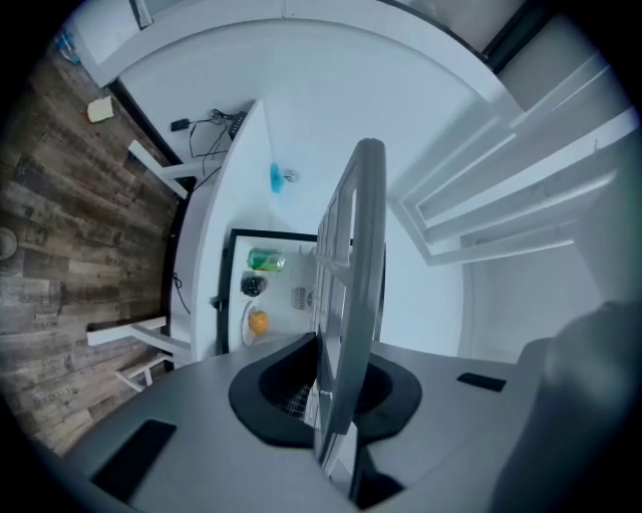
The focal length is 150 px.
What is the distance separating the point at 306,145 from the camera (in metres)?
0.662

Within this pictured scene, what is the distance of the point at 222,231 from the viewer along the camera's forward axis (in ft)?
1.216

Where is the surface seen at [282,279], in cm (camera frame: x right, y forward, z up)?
(-15.3, 59.5, -8.4)

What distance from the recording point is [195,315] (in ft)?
0.908

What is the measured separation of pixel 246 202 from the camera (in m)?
0.501

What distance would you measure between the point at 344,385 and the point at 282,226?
924 millimetres

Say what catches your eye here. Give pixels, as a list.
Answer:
- shelf (351,312)

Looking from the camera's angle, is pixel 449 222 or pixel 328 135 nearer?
pixel 328 135

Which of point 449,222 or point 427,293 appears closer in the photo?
point 449,222

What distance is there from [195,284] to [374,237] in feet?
1.289

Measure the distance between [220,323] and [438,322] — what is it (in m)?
1.487

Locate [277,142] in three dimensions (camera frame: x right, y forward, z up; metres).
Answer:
(-0.217, 0.639, 0.585)

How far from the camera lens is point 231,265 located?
1.230ft

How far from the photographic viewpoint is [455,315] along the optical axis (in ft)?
3.537

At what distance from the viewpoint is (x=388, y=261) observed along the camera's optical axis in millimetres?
1017

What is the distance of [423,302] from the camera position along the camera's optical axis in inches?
40.22

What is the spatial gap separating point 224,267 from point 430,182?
129.5cm
